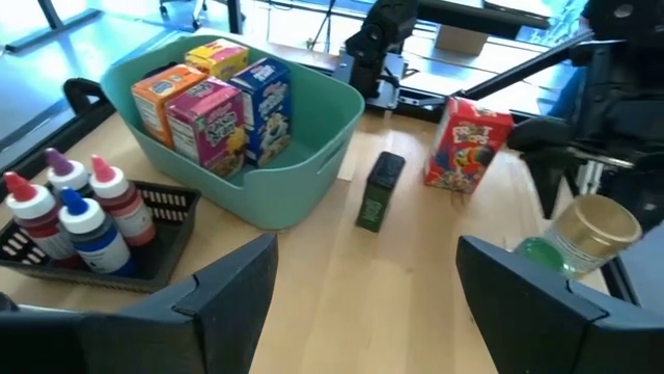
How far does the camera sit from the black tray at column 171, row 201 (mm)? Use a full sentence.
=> Judging by eye, the black tray is 368 mm from the camera.
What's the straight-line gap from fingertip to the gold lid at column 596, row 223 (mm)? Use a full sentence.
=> From the end effector fingertips to the gold lid at column 596, row 223 it is 325 mm.
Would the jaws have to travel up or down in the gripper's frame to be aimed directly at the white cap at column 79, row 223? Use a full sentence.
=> In the tool frame, pointing straight at the white cap at column 79, row 223 requires the gripper to move down.
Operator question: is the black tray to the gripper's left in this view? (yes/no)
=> Yes
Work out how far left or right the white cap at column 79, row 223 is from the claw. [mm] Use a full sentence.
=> The side offset from the fingertips to the white cap at column 79, row 223 works out to 218 mm to the left.
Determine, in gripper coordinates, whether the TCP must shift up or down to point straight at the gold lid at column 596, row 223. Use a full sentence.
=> In the gripper's frame, pointing straight at the gold lid at column 596, row 223 requires the gripper to move down.
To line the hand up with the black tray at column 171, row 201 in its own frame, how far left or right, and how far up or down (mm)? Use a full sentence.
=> Aligning the claw with the black tray at column 171, row 201 in the gripper frame takes 191 mm to the left and 81 mm down.
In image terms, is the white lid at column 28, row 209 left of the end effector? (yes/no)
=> Yes
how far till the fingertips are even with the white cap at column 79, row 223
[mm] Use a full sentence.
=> The forward offset of the white cap at column 79, row 223 from the gripper's fingertips along the tool axis is 147 mm.
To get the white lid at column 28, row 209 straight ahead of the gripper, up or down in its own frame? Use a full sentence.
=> To aim directly at the white lid at column 28, row 209, the end effector must shift, in its own frame, down.
